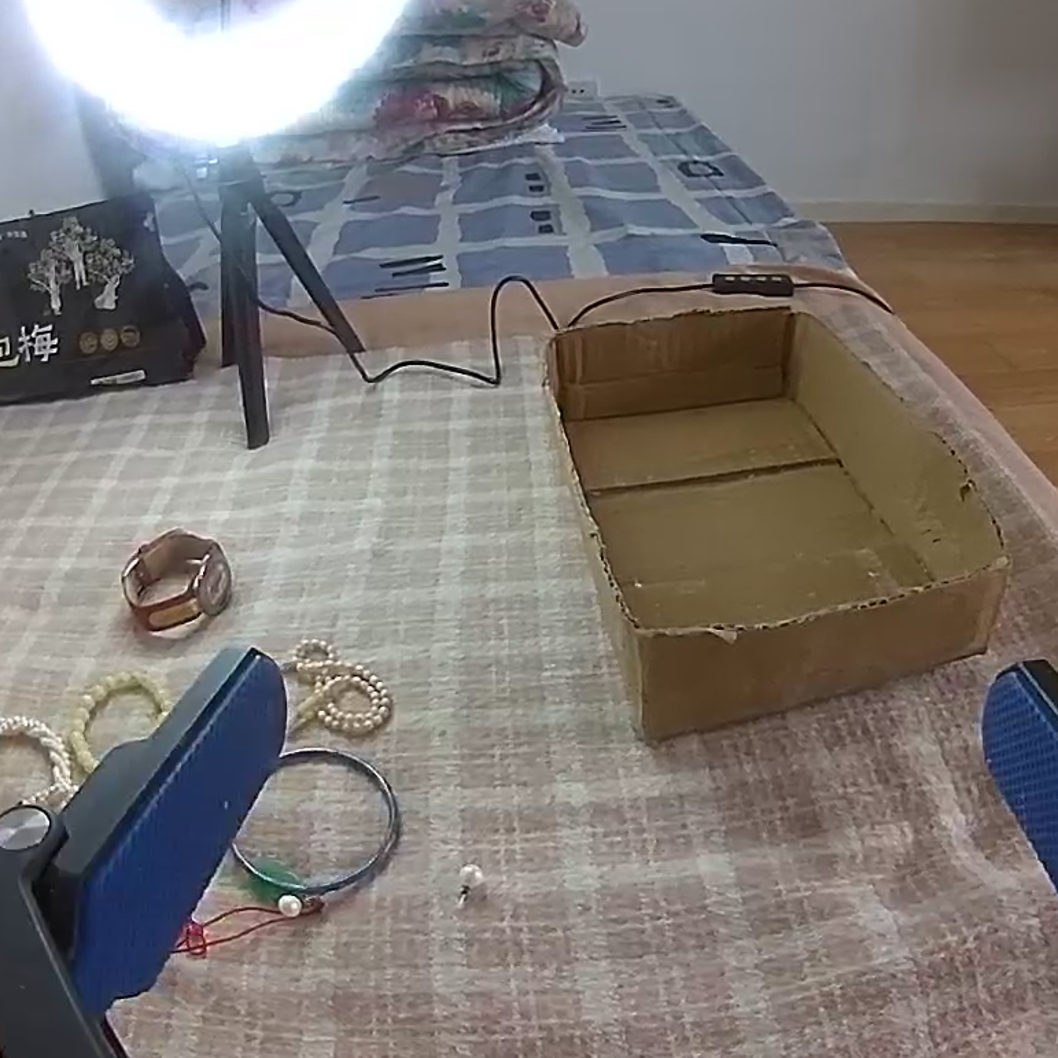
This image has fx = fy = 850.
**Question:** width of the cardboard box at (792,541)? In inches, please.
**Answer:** The cardboard box at (792,541): about 7.4 inches.

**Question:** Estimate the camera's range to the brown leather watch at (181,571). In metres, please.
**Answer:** I'd estimate 0.408 metres.

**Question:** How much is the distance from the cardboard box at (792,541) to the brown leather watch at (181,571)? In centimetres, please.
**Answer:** About 32.8 centimetres.

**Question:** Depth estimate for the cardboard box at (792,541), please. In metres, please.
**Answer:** I'd say 0.426 metres.

